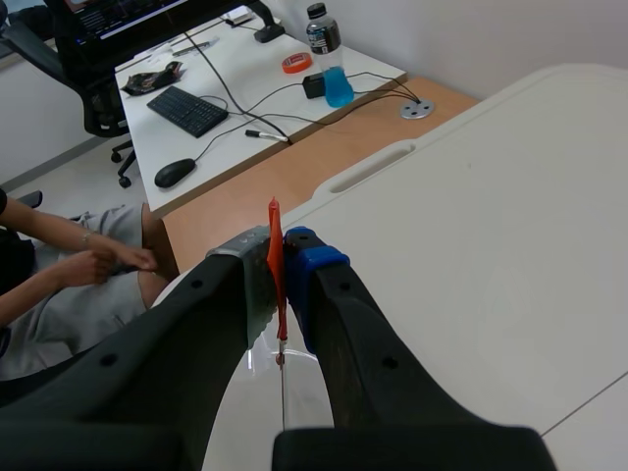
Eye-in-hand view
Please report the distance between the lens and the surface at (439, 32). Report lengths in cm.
78.7 centimetres
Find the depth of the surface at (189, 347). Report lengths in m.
0.078 metres
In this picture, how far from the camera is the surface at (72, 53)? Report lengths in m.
1.838 metres
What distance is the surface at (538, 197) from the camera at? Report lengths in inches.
12.6 inches
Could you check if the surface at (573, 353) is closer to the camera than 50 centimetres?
yep
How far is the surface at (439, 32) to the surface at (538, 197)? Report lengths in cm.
61.0 centimetres
